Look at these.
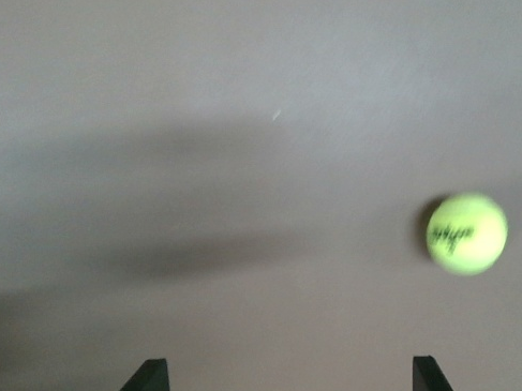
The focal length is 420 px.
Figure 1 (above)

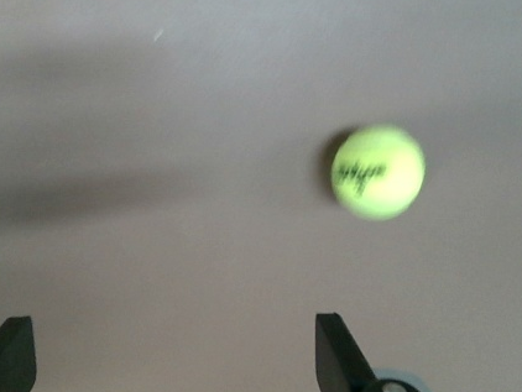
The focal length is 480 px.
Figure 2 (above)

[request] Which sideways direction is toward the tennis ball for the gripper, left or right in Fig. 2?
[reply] right
